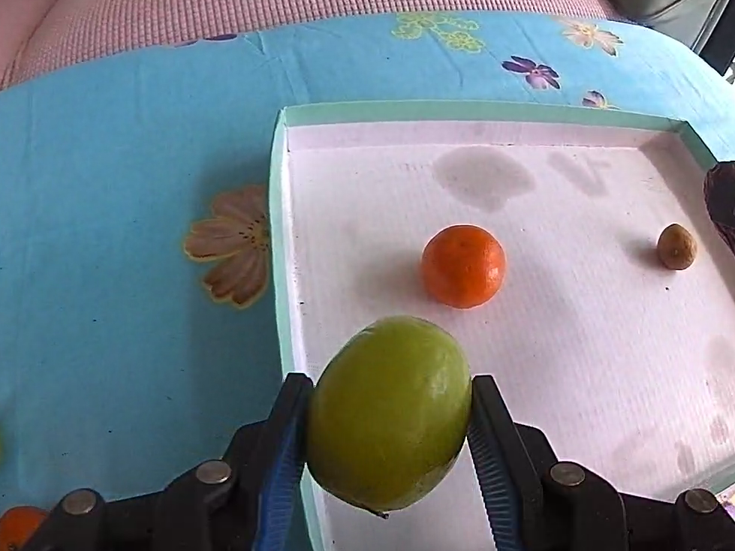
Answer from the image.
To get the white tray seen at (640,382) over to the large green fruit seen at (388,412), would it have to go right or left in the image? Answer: Left
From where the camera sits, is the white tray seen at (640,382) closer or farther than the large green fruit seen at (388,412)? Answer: Farther
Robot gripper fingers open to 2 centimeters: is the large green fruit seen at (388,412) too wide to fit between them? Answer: Yes
